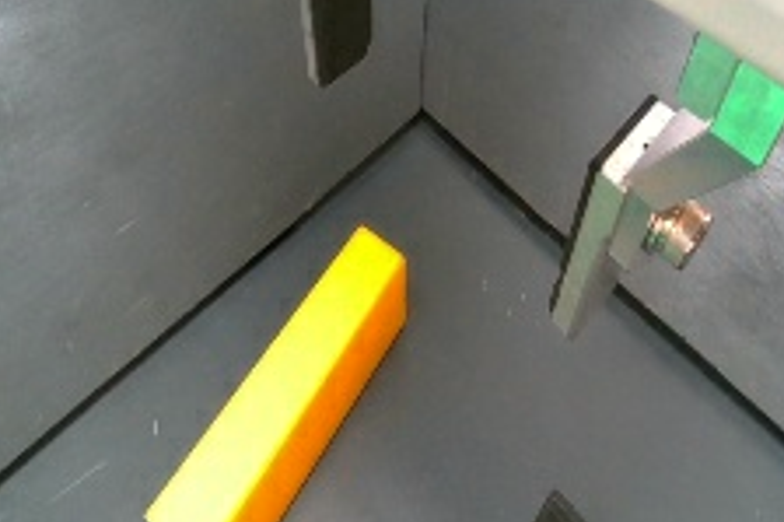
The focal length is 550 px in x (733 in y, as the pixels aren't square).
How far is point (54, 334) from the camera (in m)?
0.292
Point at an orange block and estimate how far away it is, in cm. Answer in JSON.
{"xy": [232, 492], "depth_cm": 23.6}
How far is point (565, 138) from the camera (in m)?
0.354
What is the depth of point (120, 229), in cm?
30.6
